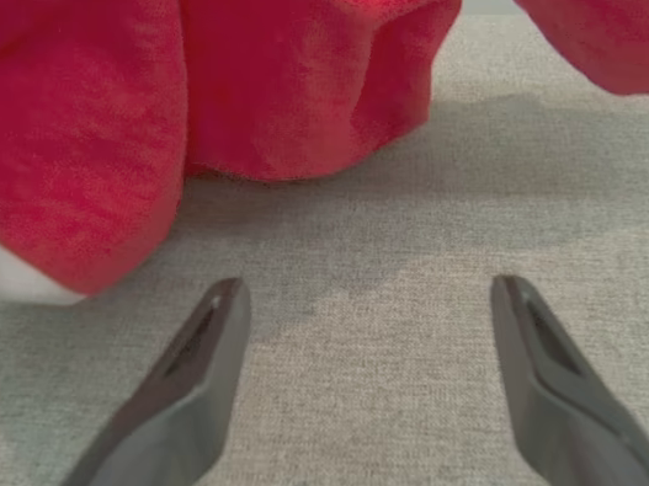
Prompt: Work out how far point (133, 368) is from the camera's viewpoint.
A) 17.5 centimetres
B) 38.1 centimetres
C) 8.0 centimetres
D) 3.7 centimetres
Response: A

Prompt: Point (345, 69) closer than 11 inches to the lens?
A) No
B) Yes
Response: B

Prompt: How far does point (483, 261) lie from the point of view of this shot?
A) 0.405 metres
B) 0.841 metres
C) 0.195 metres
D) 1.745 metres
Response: C

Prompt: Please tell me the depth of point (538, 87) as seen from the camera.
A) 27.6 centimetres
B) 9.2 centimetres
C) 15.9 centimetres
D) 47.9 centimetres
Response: A

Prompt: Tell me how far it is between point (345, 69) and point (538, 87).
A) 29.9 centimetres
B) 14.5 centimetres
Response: B

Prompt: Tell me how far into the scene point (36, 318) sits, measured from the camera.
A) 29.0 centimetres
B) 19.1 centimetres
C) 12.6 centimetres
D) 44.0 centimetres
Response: B

